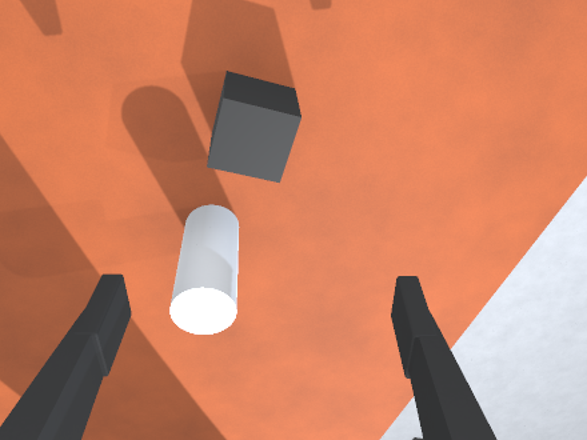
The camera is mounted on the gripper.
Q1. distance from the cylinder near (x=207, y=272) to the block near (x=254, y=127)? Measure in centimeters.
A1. 6.3 centimeters

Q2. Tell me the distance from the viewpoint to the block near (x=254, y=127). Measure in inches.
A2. 7.4 inches

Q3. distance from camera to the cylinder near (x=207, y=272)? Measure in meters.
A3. 0.203 meters

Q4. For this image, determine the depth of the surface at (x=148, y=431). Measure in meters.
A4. 0.349 meters

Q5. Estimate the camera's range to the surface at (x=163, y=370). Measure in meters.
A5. 0.313 meters

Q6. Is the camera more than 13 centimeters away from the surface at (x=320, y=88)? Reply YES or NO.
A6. YES

